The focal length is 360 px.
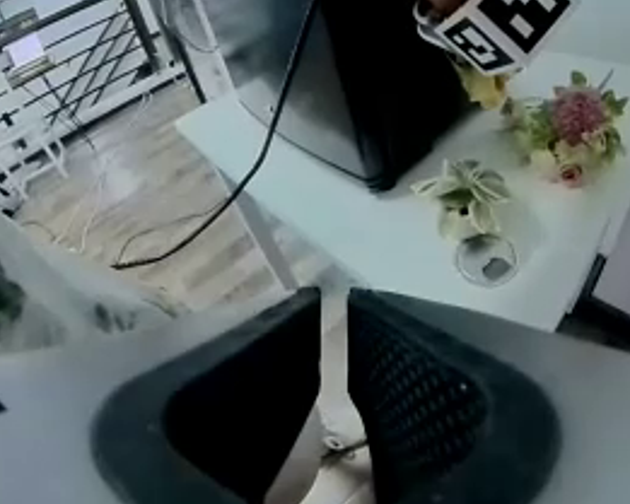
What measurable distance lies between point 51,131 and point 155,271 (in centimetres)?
202.7

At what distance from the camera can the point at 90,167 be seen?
233.4 cm

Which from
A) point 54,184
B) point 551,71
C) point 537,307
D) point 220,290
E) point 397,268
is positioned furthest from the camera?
point 54,184

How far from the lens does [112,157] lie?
2.33m

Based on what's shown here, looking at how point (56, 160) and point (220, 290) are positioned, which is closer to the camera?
point (220, 290)

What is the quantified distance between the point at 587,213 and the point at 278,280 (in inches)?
38.01

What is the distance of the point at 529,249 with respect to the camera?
1.163ft

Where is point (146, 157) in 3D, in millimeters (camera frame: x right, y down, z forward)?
(-1099, -551, 2216)

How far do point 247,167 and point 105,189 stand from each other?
1925mm

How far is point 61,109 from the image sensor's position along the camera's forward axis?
262.8 centimetres

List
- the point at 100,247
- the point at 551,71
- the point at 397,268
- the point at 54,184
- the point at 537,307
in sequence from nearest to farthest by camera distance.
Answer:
the point at 537,307 → the point at 397,268 → the point at 551,71 → the point at 100,247 → the point at 54,184

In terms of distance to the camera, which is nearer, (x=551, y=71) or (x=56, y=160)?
(x=551, y=71)

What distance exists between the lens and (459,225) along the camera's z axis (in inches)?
13.98

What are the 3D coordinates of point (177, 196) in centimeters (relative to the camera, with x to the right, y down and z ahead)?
(-72.0, -26.2, 186.8)

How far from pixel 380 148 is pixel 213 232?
52.42 inches

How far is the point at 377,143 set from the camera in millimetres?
406

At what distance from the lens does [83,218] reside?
77.05 inches

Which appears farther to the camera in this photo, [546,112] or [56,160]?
[56,160]

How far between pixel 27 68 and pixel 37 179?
0.83m

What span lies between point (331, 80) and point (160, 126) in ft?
8.19

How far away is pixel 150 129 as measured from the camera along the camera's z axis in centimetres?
246.4

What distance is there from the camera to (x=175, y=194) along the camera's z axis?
1.88 m

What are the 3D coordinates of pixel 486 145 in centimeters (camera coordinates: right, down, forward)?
(23.8, -13.6, 46.0)
